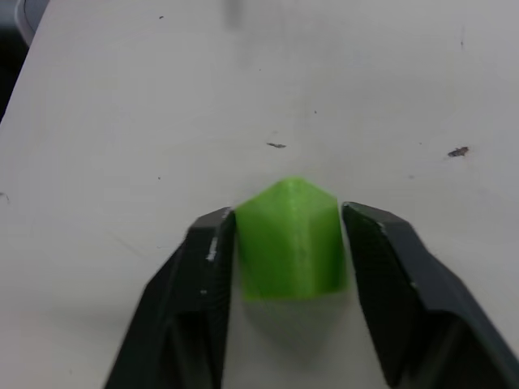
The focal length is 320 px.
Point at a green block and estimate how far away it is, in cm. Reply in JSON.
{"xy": [289, 226], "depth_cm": 8.0}
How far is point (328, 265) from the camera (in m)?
0.09
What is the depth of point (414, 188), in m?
0.10
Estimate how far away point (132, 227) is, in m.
0.11
